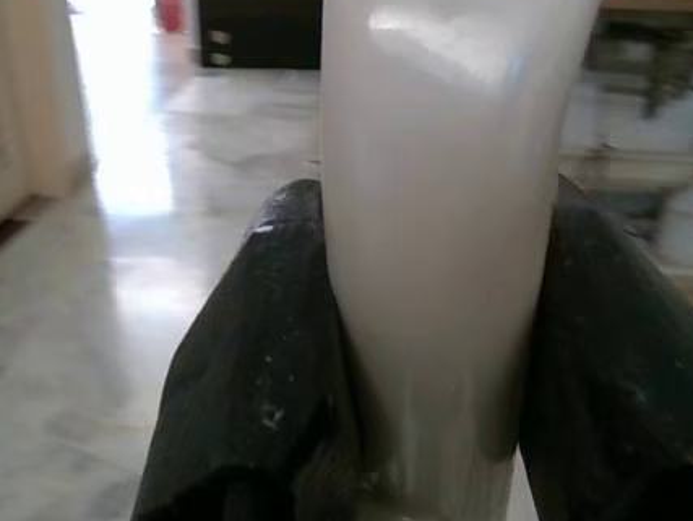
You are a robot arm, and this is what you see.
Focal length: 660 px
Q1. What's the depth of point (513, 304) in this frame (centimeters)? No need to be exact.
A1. It's roughly 6 cm from the lens.

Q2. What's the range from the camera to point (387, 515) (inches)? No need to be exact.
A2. Looks like 3 in.

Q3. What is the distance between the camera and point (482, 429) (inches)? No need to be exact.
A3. The camera is 3 in from point (482, 429).

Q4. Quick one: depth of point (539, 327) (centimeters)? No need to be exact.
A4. It's 7 cm away.

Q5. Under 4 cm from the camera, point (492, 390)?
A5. No

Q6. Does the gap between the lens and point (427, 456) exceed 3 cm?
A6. Yes

